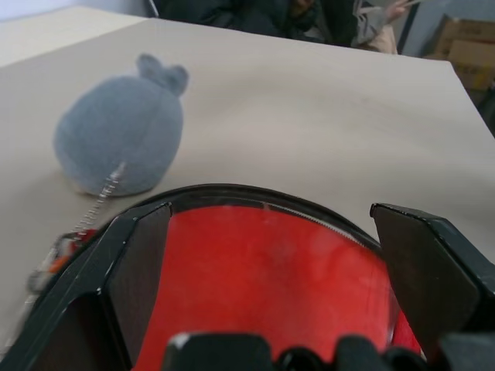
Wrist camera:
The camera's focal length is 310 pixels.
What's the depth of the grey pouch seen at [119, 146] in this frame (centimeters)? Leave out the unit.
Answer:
19.9
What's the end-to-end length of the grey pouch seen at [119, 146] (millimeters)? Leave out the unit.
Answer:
102
